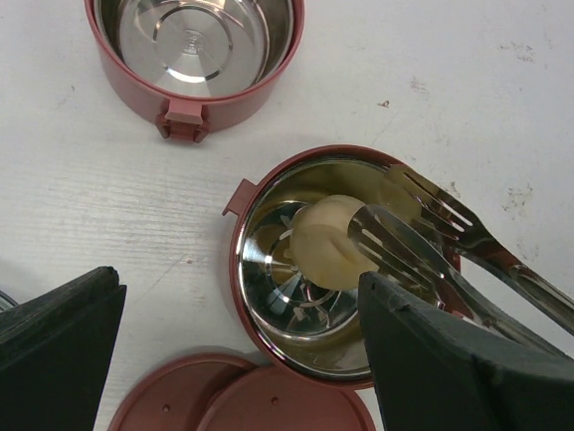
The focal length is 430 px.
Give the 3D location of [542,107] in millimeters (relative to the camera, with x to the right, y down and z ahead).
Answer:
(242, -102, 431)

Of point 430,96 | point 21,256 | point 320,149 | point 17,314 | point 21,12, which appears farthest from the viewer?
point 430,96

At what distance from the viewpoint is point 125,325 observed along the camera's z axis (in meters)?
0.305

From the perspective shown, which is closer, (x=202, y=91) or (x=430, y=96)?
(x=202, y=91)

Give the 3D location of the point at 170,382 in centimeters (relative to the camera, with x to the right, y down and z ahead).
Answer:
(-8.5, 12.2, 30.4)

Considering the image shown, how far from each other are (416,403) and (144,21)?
33.2cm

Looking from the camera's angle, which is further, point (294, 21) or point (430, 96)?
point (430, 96)

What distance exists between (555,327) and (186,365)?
0.331 m

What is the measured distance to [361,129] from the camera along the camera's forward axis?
37.7 cm

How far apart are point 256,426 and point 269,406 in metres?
0.017

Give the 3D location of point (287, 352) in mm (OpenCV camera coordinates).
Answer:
(0, 81, 253)

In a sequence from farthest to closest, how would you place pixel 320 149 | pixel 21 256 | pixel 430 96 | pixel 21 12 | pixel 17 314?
pixel 430 96 → pixel 21 12 → pixel 21 256 → pixel 320 149 → pixel 17 314

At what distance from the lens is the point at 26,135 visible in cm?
30.3

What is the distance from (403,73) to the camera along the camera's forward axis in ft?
1.296

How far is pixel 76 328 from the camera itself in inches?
4.16

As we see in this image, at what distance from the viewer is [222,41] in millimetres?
348

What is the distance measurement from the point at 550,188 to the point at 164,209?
35.4cm

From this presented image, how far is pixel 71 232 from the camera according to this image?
0.303 metres

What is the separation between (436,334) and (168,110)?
231 millimetres

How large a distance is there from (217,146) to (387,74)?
16.7cm

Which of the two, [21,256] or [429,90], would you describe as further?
[429,90]

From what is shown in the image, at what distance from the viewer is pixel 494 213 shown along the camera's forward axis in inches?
15.83

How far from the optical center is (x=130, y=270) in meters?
0.311
